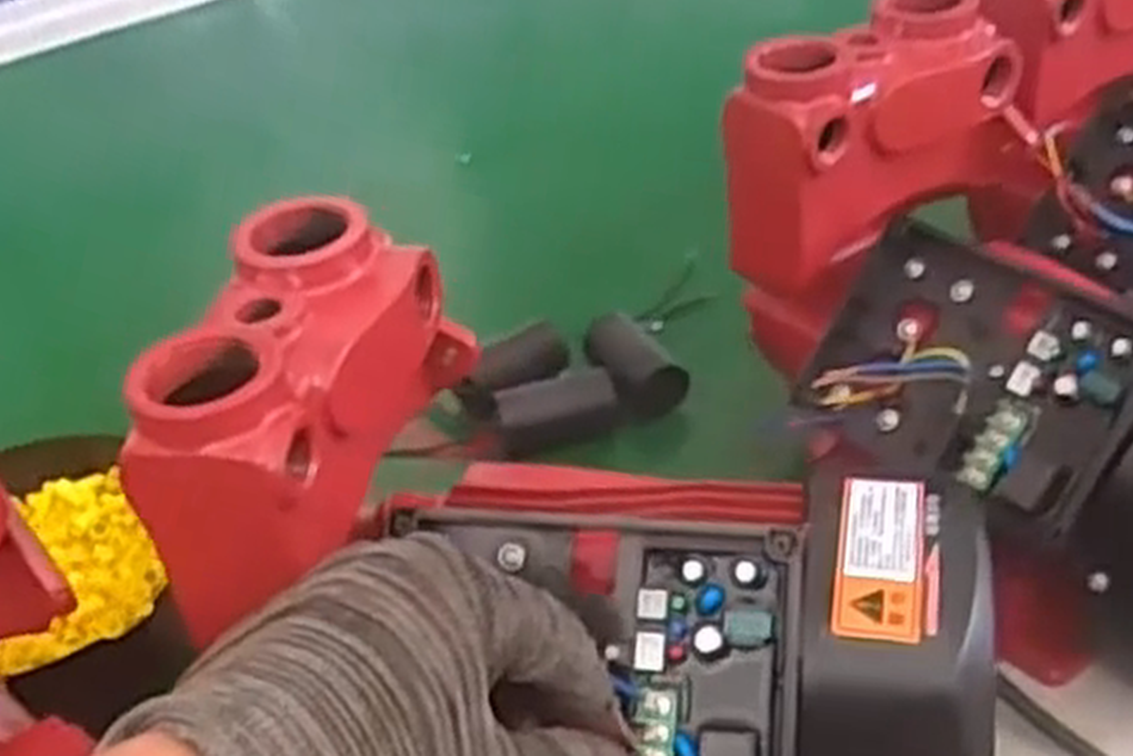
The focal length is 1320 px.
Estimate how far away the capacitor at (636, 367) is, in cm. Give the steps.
Opposite edges: (593, 321), (674, 409)
Actual size ≈ 6.1 cm
Size in pixels = √((674 − 593)² + (409 − 321)²) = 120 px
Distance from the camera = focal length × actual size / size in pixels = 1320 × 6.1 / 120 = 67.1 cm
